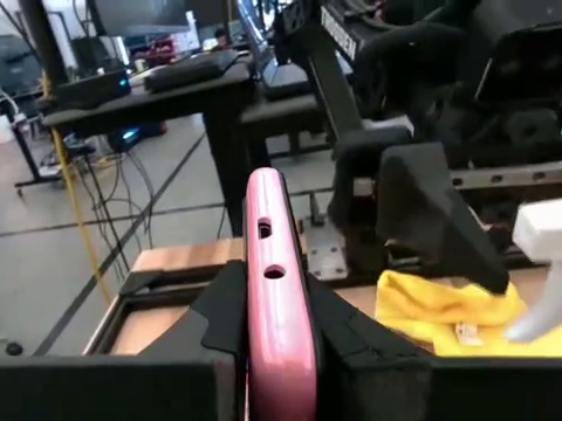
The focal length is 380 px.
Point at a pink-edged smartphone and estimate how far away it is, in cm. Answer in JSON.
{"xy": [276, 294], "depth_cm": 7.6}
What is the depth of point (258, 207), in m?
0.107
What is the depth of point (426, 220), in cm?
19.7
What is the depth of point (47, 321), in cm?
184.6
